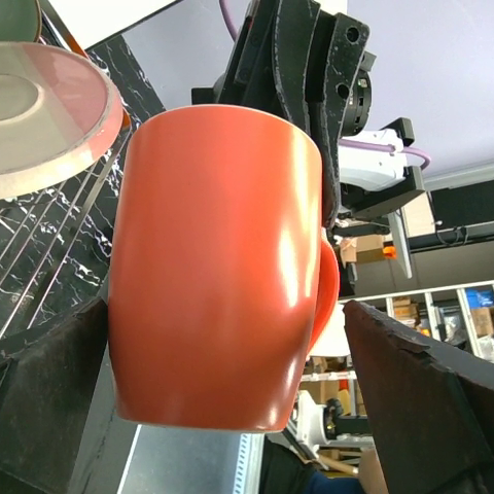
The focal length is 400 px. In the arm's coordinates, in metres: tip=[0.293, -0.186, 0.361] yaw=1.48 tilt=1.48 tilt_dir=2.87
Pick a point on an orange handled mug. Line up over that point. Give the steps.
Orange handled mug: pixel (223, 282)
Going straight down, the gripper lands at: (227, 302)
Error right in the picture ~ -0.028 m
Error up in the picture ~ -0.006 m, ignoring height (the point only appears above the landing spot because of the viewpoint)
Picture right, in the arm's axes = (cos(yaw), sin(yaw)) = (cos(1.48), sin(1.48)) = (0.091, 0.996)
Picture up, in the arm's axes = (-sin(yaw), cos(yaw)) = (-0.996, 0.091)
Move = error right * picture right + error up * picture up = -0.028 * (0.091, 0.996) + (-0.006) * (-0.996, 0.091) = (0.003, -0.028) m
New position = tip + move = (0.293, -0.186) + (0.003, -0.028) = (0.296, -0.214) m
Length of the move = sqrt(0.003**2 + (-0.028)**2) = 0.028 m
Lined up before moving (within 0.02 m)? 0.028 >= 0.02, so no
